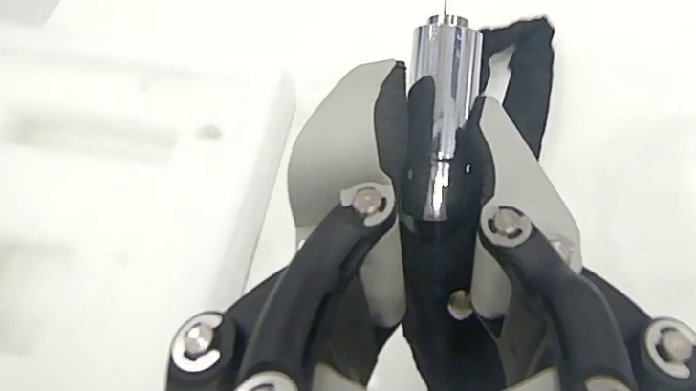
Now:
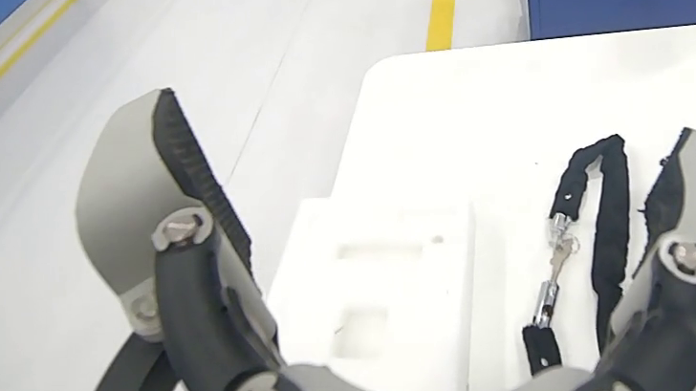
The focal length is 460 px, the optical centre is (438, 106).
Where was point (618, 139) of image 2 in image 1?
[545, 25]
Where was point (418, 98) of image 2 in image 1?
out of view
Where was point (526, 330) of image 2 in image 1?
hidden
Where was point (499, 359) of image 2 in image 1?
hidden
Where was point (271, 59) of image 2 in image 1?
out of view
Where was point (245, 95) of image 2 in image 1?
out of view
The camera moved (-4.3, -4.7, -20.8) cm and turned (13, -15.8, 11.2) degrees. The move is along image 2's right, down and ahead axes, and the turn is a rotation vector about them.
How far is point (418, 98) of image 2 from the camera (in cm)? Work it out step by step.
Match in image 1: out of view, so can't triangulate
Depth: about 67.1 cm
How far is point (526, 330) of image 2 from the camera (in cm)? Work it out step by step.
Match in image 1: hidden, so can't triangulate
Depth: about 40.7 cm
